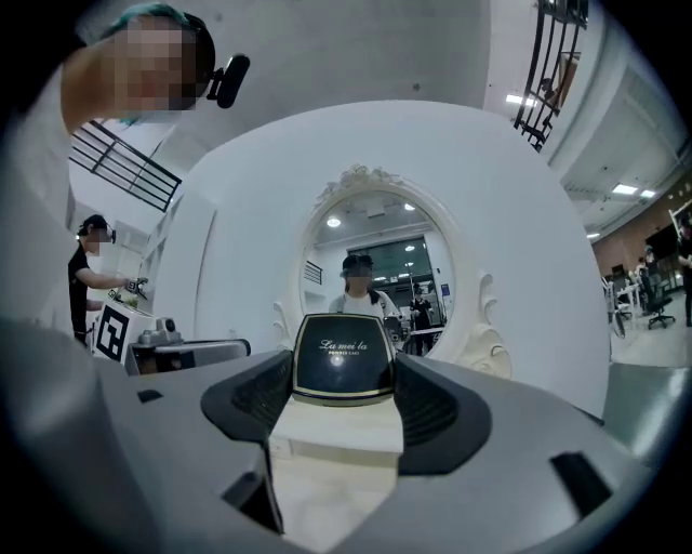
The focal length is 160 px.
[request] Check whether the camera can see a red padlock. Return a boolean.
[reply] false
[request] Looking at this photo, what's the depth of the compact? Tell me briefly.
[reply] The compact is at a depth of 89 millimeters.
